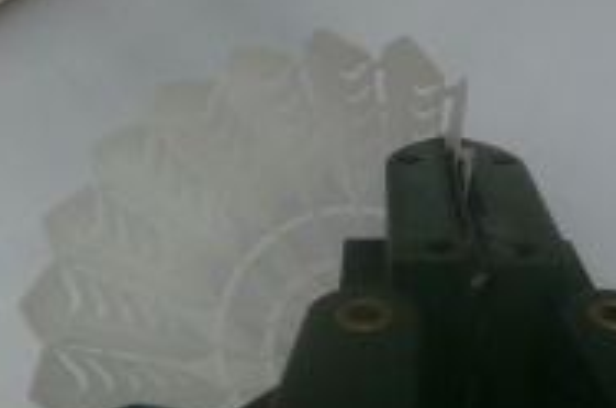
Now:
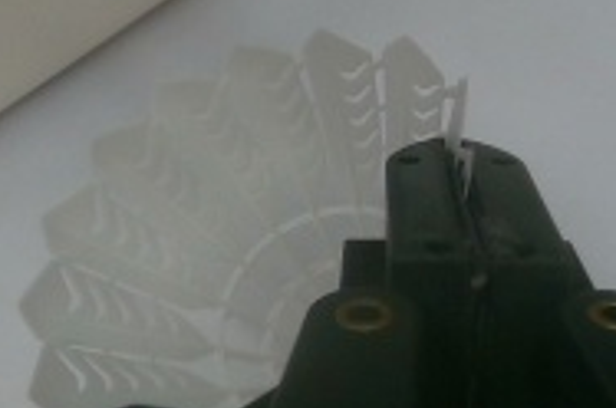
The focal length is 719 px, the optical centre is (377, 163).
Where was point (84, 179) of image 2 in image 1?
[27, 124]
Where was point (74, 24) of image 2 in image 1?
out of view
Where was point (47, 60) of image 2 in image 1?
out of view
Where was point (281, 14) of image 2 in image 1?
out of view
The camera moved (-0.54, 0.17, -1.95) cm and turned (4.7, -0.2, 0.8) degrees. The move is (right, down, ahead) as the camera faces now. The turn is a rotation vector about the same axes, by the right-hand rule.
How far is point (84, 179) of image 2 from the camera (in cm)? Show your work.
Match in image 1: (27, 124)
Lens distortion: small
With the camera's turn undone = (27, 124) rotated by (-4.7, 0.2, -0.8) degrees = (30, 188)
Parallax in x = 30 - 84 = -54 px
Pixels from centre = 30 - 377 = -347 px
Depth = (focal length * move right - pixels from centre * move ahead) / parallax = (719 * (-0.54) - (-347) * (-1.95)) / (-54) = (-388.26 - 676.65) / (-54) = -1064.91 / (-54) = 19.7 cm
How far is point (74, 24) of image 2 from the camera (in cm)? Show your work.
Match in image 1: out of view, so can't triangulate
Depth by eye: about 19.3 cm
